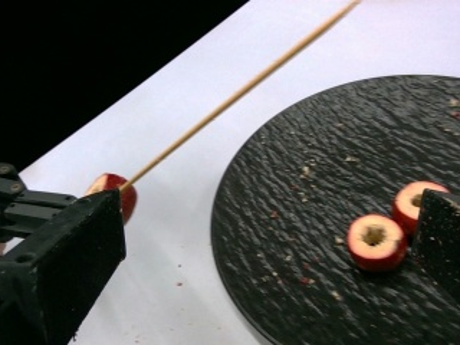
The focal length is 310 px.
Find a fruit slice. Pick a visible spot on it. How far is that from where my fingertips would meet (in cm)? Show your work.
Where the fingertips would meet: at (264, 190), depth: about 11.2 cm
Fruit slice: at (375, 240), depth: about 16.2 cm
Forward = object depth - fingertip depth = 16.2 - 11.2 = 5.0 cm
Right of the fingertips: about 6.2 cm
Down from the fingertips: about 2.9 cm
Distance = sqrt(forward^2 + right^2 + down^2) = sqrt(5.0^2 + 6.2^2 + 2.9^2) = 8.5 cm
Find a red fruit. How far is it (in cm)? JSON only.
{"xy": [107, 181], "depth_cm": 16.9}
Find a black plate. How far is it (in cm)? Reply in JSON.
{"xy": [384, 132], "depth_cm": 21.9}
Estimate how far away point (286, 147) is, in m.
0.244
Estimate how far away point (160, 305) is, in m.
0.215
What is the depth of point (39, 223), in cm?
17.0
